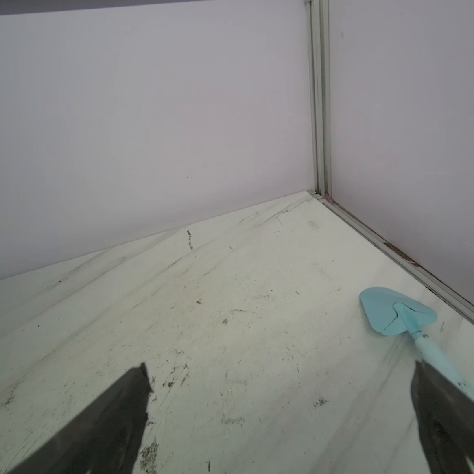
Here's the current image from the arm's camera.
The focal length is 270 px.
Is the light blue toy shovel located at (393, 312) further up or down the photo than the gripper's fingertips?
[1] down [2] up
2
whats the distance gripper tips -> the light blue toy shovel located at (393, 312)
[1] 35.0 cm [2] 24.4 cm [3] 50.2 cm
2
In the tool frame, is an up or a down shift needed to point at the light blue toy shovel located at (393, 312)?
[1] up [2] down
2
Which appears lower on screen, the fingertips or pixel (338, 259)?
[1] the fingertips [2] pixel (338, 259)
1
